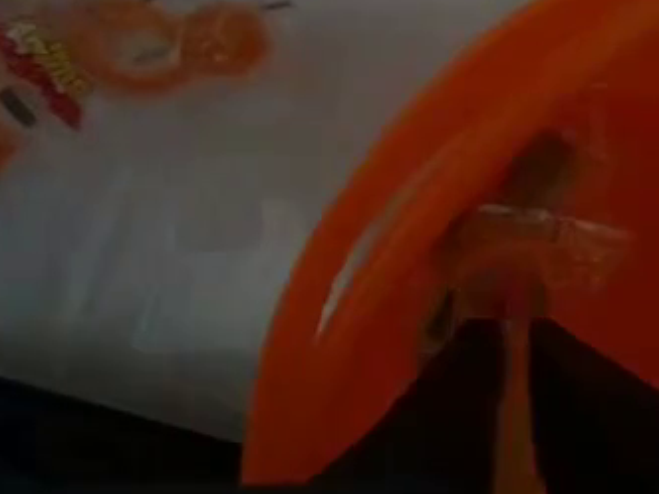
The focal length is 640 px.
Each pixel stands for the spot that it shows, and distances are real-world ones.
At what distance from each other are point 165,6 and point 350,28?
1.65 inches

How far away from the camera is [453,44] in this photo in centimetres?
15.6

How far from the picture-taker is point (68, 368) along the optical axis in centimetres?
18.1

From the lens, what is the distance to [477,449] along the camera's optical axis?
6.3 cm

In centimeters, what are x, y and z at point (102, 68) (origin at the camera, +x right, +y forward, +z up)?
(-5.1, 15.8, 4.1)

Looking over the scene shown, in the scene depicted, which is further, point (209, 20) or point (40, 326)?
point (40, 326)

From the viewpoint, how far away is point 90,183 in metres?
0.168

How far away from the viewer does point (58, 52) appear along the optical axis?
0.512 feet

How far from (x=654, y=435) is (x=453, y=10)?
0.122 m

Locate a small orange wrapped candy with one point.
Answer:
(532,245)

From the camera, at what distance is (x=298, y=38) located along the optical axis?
0.516 feet

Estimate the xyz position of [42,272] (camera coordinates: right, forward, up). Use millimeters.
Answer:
(-69, 174, -6)

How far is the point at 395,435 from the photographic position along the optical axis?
65mm

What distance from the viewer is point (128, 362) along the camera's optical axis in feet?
0.593

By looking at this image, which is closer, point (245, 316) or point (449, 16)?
point (449, 16)

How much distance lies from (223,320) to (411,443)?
120 mm

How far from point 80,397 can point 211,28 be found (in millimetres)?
101

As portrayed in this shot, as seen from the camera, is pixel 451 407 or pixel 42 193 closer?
pixel 451 407
